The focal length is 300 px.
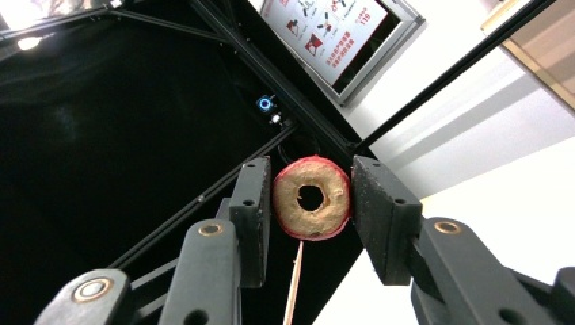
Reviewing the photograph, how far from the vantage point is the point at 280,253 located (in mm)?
1370

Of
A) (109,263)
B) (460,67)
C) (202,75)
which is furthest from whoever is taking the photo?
(202,75)

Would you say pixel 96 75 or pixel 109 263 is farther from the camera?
pixel 96 75

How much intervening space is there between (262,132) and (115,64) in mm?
774

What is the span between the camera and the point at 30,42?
50.42 inches

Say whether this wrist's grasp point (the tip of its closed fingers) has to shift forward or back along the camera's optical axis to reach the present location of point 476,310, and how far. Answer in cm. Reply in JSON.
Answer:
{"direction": "back", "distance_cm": 6.8}

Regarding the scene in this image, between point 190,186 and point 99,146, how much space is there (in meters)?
0.41

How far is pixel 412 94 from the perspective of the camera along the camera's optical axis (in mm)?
1519

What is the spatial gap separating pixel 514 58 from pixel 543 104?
0.724ft

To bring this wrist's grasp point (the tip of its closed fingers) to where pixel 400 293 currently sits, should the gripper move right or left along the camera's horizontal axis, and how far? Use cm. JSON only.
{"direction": "right", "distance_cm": 12.9}

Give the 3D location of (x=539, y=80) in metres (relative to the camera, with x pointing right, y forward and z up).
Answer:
(1.006, 1.168, 0.326)

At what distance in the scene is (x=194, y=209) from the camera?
124.9 cm

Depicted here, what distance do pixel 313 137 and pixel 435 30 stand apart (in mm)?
763

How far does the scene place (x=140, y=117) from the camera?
136.2 centimetres

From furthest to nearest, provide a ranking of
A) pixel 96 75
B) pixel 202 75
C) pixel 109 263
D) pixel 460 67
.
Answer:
pixel 202 75
pixel 96 75
pixel 109 263
pixel 460 67

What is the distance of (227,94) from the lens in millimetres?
1596

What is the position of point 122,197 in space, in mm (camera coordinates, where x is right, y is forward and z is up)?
(-685, 1223, -146)

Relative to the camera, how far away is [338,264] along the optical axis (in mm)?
1493

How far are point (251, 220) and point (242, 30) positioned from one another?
182.1 cm

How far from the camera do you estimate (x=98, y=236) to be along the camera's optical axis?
1.15m

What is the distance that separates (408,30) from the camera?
139.8cm

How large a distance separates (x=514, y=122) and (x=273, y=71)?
116.9 cm

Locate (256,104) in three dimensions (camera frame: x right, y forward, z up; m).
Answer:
(-0.170, 1.671, 0.324)

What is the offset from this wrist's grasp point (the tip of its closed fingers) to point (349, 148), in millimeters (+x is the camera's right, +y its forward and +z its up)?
(318, 1443, 79)

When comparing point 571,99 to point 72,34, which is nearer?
point 571,99

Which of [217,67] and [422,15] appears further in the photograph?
[217,67]

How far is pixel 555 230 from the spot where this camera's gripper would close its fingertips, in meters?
0.27
